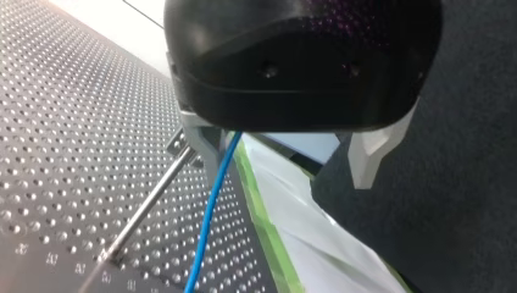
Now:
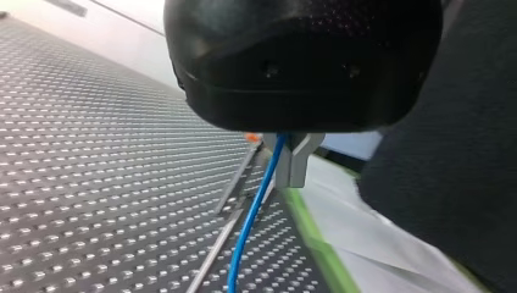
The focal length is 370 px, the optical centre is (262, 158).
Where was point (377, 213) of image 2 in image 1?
[325, 212]
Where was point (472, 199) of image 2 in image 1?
[411, 210]
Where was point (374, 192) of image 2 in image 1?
[326, 193]
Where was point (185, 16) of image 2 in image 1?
on the gripper
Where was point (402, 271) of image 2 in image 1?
[337, 261]
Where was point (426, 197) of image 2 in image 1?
[371, 203]
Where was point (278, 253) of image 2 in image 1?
[223, 220]
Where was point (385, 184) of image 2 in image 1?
[337, 188]
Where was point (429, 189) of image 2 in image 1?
[375, 197]
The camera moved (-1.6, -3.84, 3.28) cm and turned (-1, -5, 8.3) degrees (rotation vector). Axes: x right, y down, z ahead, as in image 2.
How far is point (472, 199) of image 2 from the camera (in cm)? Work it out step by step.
In image 1: (411, 210)
Lens distortion: small
With the camera's turn undone = (411, 210) rotated by (1, 5, -8.3) degrees = (455, 180)
Shift in y = 180 − 199 = -19 px
Pixels from centre = 180 − 158 = 22 px
Depth = (focal length × move down − pixels from centre × move ahead) / shift = (370 × (-3.84) − 22 × 3.28) / (-19) = (-1420.8 − 72.16) / (-19) = -1492.96 / (-19) = 78.6 cm
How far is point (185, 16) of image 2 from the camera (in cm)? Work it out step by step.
In image 1: it moves with the camera, so can't triangulate
Depth by eye ≈ 7.9 cm
